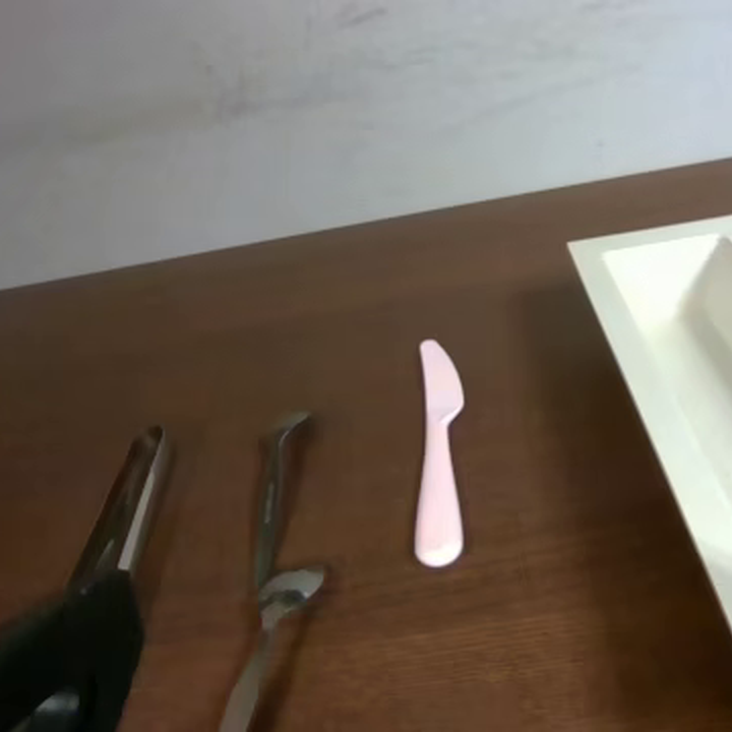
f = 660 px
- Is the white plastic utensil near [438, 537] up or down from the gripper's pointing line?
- down
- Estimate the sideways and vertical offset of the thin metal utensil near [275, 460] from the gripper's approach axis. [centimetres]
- left by 10.0 cm, down by 13.3 cm
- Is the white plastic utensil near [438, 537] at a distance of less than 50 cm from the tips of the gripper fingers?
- yes
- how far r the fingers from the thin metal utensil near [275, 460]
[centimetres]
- 28.6 cm
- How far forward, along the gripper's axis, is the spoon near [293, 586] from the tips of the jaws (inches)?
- 5.8 in
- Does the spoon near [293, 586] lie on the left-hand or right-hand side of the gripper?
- left
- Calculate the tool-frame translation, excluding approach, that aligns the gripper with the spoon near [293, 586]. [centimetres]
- left by 7.2 cm, down by 14.3 cm
